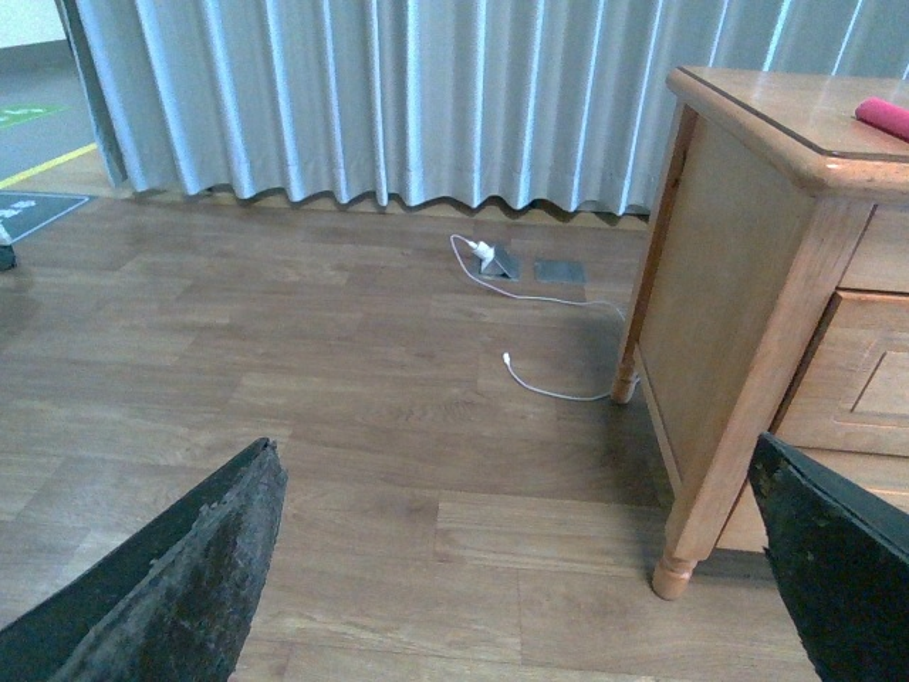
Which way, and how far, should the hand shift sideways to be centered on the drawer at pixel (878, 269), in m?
Just about 0.296 meters to the right.
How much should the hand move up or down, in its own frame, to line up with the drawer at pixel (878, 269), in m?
Go 0.085 meters down.
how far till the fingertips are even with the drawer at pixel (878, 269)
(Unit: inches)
11.8 inches in the pointing direction.
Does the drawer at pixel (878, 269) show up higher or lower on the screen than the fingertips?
The drawer at pixel (878, 269) is higher in the picture.
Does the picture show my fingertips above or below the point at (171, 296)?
The fingertips appear below the point at (171, 296) in the picture.
